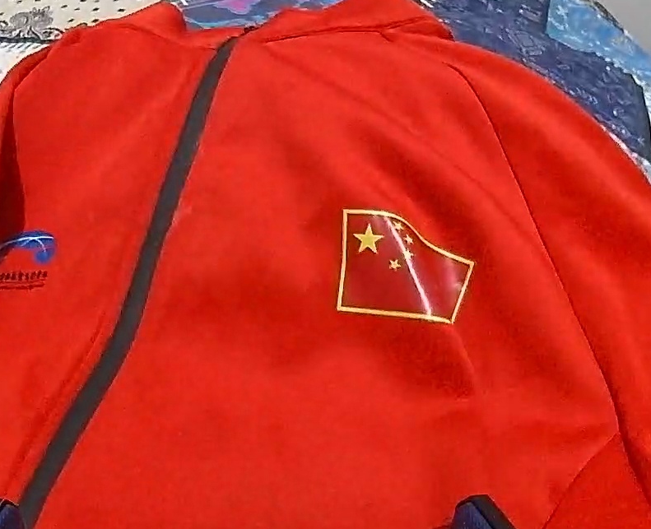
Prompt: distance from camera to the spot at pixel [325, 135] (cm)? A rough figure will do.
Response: 21 cm

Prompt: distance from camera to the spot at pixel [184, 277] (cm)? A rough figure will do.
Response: 20 cm

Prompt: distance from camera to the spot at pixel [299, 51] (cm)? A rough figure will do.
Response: 25 cm

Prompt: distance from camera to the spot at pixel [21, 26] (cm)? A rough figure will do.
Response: 37 cm

